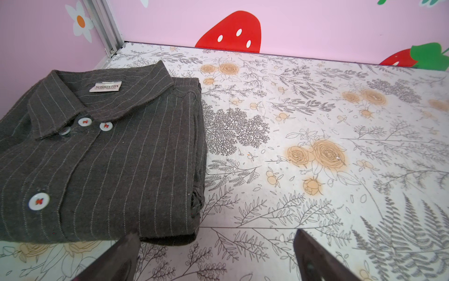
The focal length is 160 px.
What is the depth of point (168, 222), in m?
0.12
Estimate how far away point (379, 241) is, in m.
0.15
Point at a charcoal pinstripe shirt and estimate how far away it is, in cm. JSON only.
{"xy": [97, 158], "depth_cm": 13.7}
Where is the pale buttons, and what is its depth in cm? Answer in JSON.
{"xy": [38, 201], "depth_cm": 11.4}
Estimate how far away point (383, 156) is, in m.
0.20
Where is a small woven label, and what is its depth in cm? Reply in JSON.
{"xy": [104, 86], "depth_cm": 19.6}
